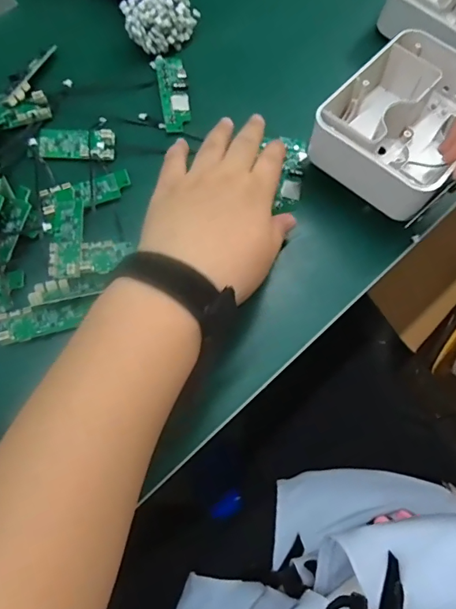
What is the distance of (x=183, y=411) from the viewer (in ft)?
1.036

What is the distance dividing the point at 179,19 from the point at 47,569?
1.300ft

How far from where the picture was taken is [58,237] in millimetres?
333

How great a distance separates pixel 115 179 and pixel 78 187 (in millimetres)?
29

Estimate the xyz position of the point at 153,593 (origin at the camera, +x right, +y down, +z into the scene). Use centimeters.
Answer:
(-8.6, 33.3, 50.2)

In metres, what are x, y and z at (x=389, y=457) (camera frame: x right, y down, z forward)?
(0.188, 0.178, 0.506)

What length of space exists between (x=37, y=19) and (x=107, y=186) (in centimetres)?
18.6

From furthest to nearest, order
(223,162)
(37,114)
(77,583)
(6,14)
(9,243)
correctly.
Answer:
(6,14) > (37,114) > (9,243) > (223,162) > (77,583)

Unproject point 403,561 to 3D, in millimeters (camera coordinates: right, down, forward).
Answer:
(100, 146, 247)

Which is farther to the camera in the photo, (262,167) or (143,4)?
(143,4)

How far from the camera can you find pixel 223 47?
15.71 inches

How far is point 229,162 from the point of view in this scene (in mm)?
292

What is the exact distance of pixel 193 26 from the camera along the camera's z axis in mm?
383

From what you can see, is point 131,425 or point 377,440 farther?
point 377,440

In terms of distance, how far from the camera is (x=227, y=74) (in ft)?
1.295

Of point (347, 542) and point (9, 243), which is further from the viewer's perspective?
point (9, 243)

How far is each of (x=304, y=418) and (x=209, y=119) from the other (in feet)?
1.173

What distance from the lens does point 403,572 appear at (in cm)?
24.3

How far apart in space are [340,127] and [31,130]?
9.65 inches

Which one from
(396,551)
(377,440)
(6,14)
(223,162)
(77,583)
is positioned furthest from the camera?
(377,440)

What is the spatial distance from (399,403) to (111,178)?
15.64 inches

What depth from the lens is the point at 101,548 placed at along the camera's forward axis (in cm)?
20.6

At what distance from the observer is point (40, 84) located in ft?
1.217
